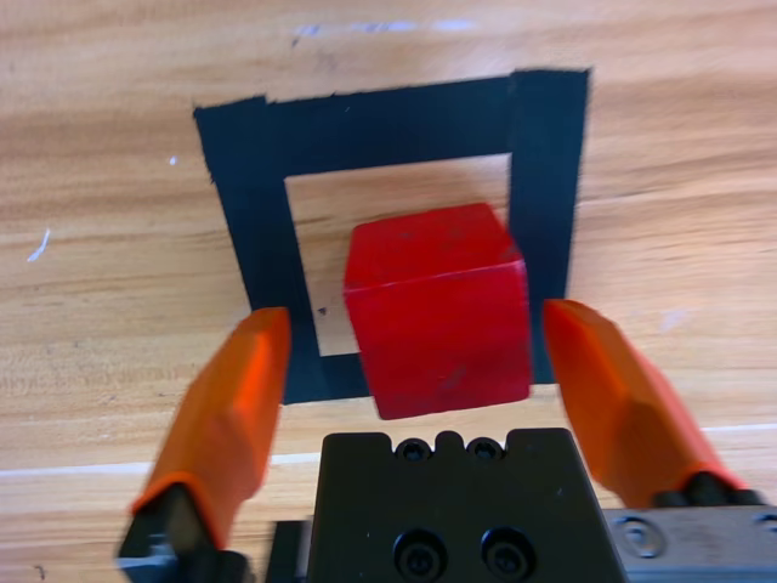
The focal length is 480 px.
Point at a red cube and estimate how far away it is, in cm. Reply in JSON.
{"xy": [435, 278], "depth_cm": 10.1}
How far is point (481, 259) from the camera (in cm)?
10.4
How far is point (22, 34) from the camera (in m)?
0.12
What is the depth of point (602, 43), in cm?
11.6
